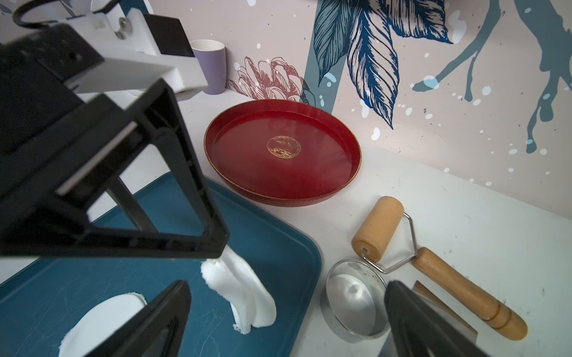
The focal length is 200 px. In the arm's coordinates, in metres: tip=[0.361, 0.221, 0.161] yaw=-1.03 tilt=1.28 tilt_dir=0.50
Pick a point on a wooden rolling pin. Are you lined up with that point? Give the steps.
Wooden rolling pin: pixel (372, 238)
Going straight down, the gripper lands at: (265, 348)
Error right in the image ≈ 0.122 m
Error up in the image ≈ 0.100 m
Image right, in the arm's axes = (cos(yaw), sin(yaw)) = (cos(-1.03), sin(-1.03)) = (0.515, -0.857)
Image up, in the arm's axes = (-sin(yaw), cos(yaw)) = (0.857, 0.515)
Move = error right × image right + error up × image up = 0.122 × (0.515, -0.857) + 0.100 × (0.857, 0.515) = (0.149, -0.053) m
Goal = tip + move = (0.361, 0.221) + (0.149, -0.053) = (0.510, 0.168) m
Length of the move = √(0.149² + (-0.053)²) = 0.158 m
Lined up (within 0.02 m)? 0.158 ≥ 0.02, so no
